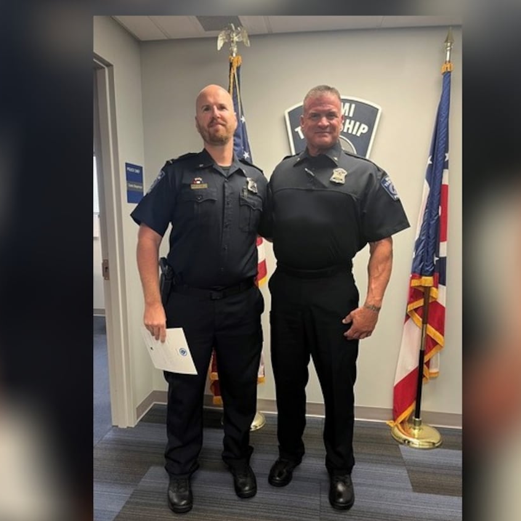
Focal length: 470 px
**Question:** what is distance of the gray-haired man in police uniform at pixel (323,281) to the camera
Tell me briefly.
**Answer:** Close to 2.05 meters.

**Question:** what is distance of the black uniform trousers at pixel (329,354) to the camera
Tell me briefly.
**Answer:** Close to 2.13 meters.

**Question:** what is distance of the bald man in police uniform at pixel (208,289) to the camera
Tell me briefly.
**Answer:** Close to 2.07 meters.

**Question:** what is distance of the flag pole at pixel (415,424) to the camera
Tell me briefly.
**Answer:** Close to 2.38 meters.

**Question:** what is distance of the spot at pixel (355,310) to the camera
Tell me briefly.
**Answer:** Close to 2.09 meters.

